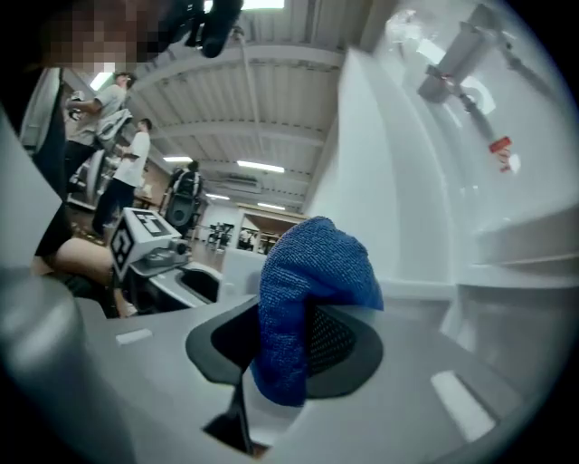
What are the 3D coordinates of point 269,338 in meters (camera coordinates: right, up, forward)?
(-0.012, -0.073, 0.077)

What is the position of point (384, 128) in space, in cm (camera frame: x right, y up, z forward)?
(32.9, 34.3, 35.2)

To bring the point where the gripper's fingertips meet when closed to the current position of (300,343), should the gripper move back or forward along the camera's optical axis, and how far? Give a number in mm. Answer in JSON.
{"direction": "back", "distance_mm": 29}

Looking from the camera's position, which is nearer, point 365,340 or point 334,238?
point 365,340

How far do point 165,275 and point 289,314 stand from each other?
6.07 inches

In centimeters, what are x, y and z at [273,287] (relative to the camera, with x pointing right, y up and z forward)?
(-0.8, -3.5, 7.8)

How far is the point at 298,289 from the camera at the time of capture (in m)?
0.08

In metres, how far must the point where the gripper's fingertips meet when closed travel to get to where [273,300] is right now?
0.03

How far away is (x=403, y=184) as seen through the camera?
30.4cm

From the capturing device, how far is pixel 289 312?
0.08 m

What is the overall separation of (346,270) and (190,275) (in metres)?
0.19

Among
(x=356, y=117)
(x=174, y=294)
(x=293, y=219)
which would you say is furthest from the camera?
(x=293, y=219)

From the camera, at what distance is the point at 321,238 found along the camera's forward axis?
0.287 ft

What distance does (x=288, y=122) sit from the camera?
2387 millimetres

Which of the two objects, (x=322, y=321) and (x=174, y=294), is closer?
(x=322, y=321)

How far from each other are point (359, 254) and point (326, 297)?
0.04 metres

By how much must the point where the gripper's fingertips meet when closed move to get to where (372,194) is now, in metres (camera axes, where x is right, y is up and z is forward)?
(0.293, 0.169, 0.310)

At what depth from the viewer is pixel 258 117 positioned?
2241mm

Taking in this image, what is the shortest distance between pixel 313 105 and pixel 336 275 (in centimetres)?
287.9

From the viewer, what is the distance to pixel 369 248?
0.39m

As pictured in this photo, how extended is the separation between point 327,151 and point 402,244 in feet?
8.90

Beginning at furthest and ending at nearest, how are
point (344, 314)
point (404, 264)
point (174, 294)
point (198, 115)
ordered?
point (198, 115) > point (404, 264) > point (174, 294) > point (344, 314)

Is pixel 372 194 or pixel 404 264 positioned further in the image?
pixel 372 194

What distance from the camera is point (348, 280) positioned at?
3.02 inches

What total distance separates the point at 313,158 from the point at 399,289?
3.54m

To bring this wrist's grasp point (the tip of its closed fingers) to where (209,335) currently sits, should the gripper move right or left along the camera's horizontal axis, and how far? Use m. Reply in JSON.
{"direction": "left", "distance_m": 0.025}

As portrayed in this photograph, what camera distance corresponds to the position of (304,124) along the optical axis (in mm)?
2361
